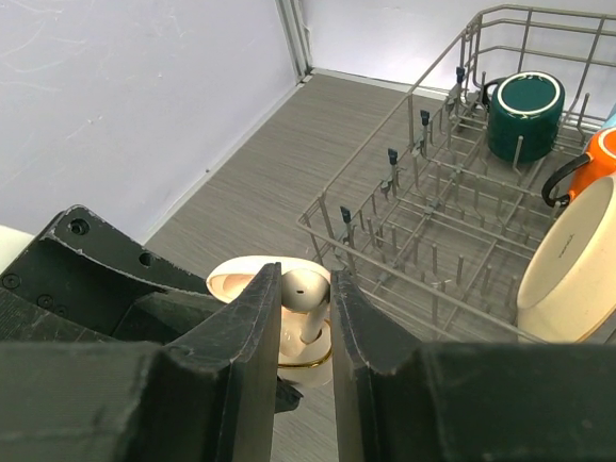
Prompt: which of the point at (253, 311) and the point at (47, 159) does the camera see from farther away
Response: The point at (47, 159)

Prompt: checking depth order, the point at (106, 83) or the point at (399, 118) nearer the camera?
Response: The point at (106, 83)

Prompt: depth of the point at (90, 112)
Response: Roughly 59.2 cm

